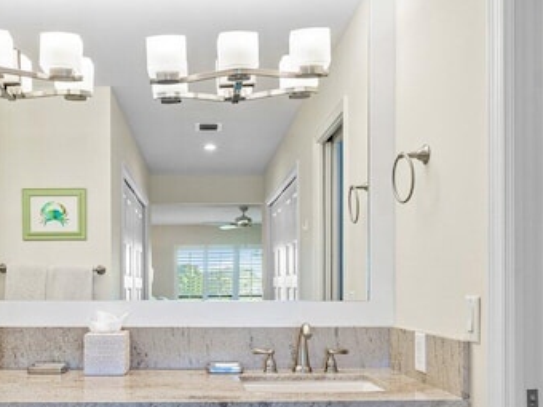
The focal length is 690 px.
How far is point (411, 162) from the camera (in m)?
2.10
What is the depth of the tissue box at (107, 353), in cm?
219.3
